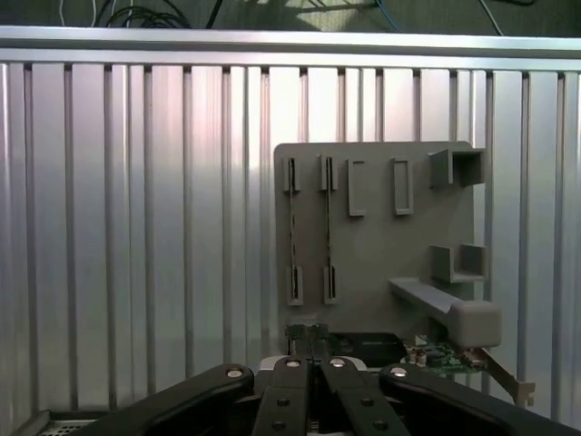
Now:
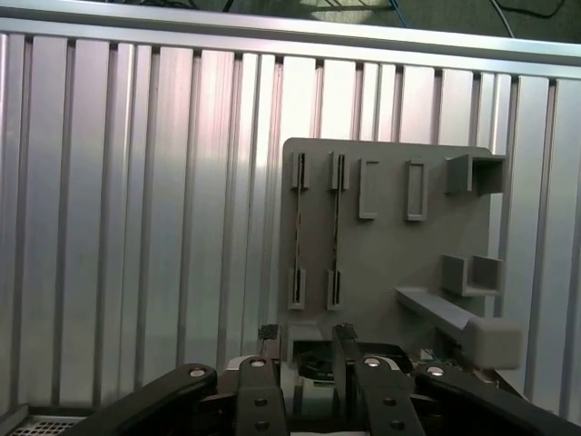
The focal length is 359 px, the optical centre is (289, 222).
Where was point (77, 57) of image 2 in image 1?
[74, 80]
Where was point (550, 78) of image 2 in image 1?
[523, 71]
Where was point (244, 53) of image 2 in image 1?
[231, 66]
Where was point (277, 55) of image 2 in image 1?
[262, 66]
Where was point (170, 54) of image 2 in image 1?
[161, 72]
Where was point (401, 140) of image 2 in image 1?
[385, 139]
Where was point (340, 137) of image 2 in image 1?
[327, 140]
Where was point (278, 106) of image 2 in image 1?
[266, 114]
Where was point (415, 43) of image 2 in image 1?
[392, 46]
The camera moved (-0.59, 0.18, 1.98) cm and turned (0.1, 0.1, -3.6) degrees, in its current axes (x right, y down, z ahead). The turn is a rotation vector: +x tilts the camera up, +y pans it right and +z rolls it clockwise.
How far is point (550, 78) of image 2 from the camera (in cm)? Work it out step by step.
In image 1: (523, 71)
Lens distortion: small
Without the rotation = (523, 71) rotated by (-0.1, -0.1, 3.6) degrees = (531, 87)
Parallax in x = 531 - 550 = -19 px
Pixels from centre = 531 - 289 = 242 px
Depth = (focal length * move right - pixels from centre * move ahead) / parallax = (359 * (-0.59) - 242 * 1.98) / (-19) = (-211.81 - 479.16) / (-19) = -690.97 / (-19) = 36.4 cm
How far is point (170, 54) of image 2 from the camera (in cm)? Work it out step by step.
In image 1: (161, 72)
Lens distortion: small
Without the rotation = (161, 72) rotated by (-0.1, -0.1, 3.6) degrees = (170, 65)
Parallax in y = 65 - 54 = 11 px
Pixels from centre = 65 - 222 = -157 px
Depth = (focal length * move down - pixels from centre * move ahead) / parallax = (359 * 0.18 - (-157) * 1.98) / 11 = (64.62 - (-310.86)) / 11 = 375.48 / 11 = 34.1 cm
